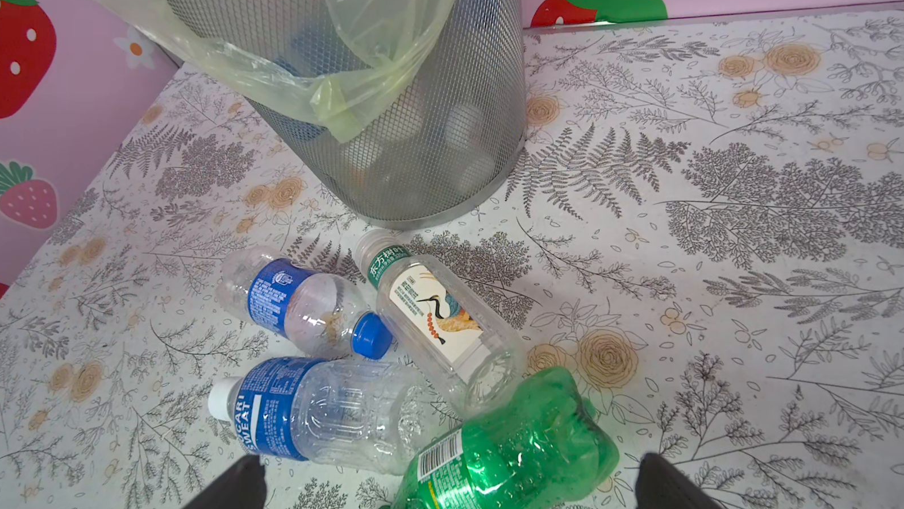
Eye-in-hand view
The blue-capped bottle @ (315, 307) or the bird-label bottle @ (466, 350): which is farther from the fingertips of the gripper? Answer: The blue-capped bottle
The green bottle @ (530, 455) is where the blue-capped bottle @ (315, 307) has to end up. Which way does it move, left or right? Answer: Right
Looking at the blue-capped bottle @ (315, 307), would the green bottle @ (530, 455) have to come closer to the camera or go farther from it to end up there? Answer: Farther
